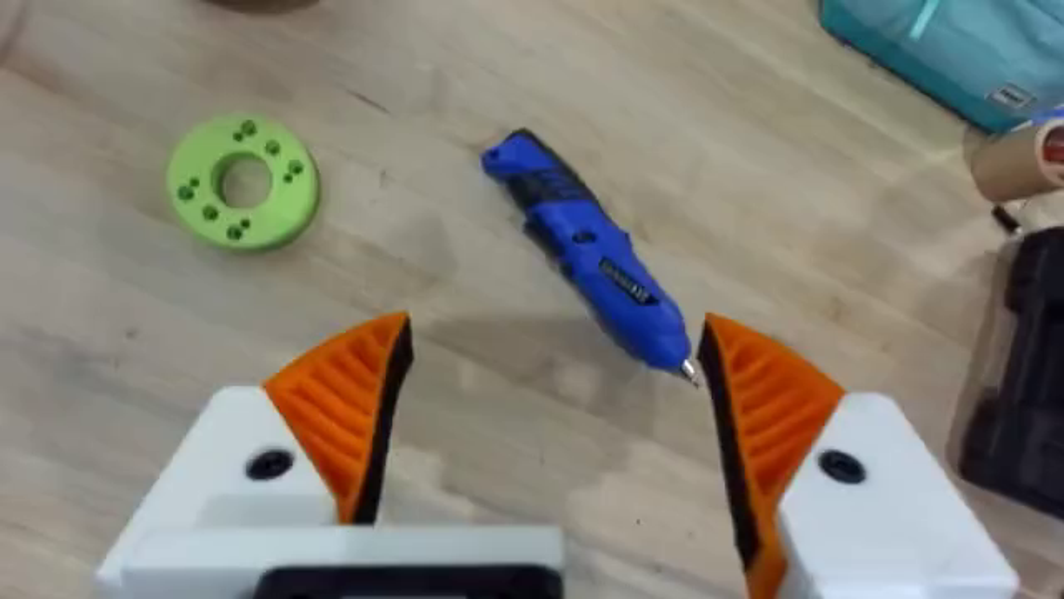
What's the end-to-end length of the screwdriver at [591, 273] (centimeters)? Roughly 22.8 centimeters.
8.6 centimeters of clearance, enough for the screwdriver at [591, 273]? Yes.
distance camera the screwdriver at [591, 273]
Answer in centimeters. Roughly 41.8 centimeters.
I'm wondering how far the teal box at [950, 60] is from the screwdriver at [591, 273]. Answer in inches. Roughly 13.8 inches.
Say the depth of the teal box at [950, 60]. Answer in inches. Roughly 19.3 inches.
